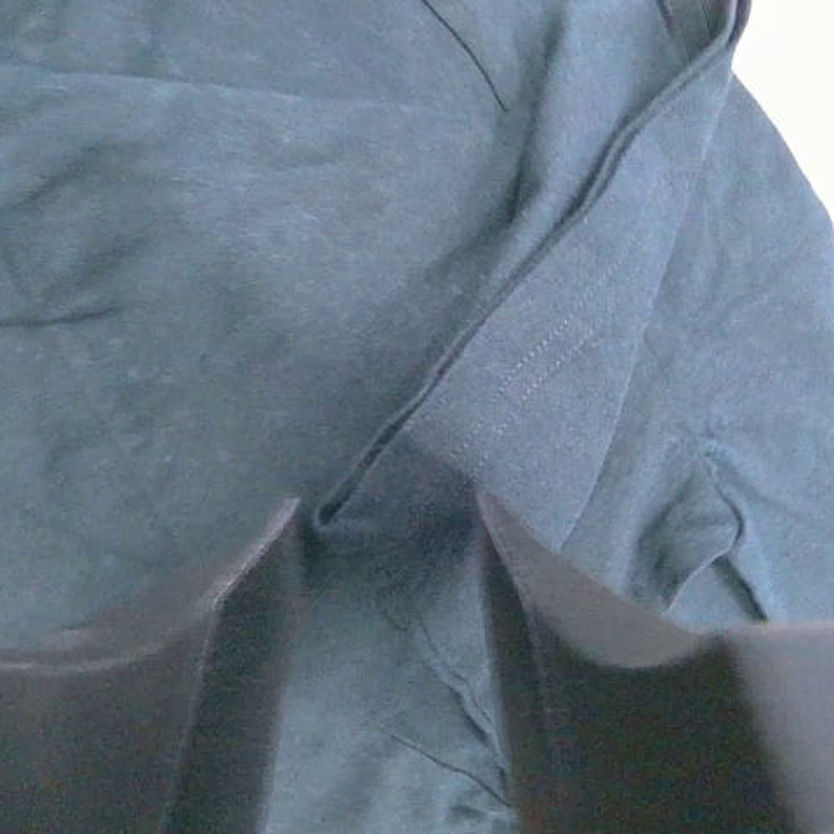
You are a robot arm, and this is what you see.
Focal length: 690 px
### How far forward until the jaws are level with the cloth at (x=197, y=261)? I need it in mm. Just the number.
52

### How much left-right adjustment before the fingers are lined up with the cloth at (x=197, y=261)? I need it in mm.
left: 45

